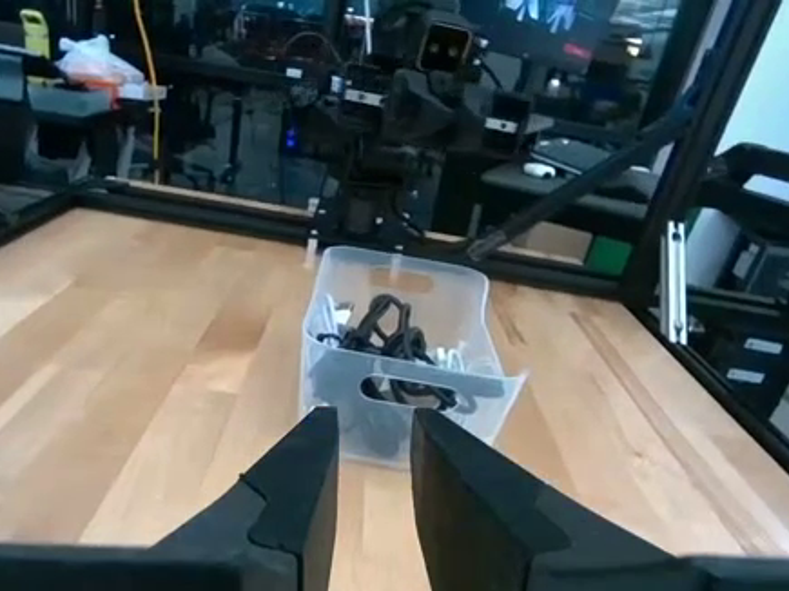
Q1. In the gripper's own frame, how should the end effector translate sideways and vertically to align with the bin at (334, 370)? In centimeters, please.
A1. The gripper should go 0.2 cm left and 9.7 cm down.

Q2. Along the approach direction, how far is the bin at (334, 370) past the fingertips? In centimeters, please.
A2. The bin at (334, 370): 25.0 cm.

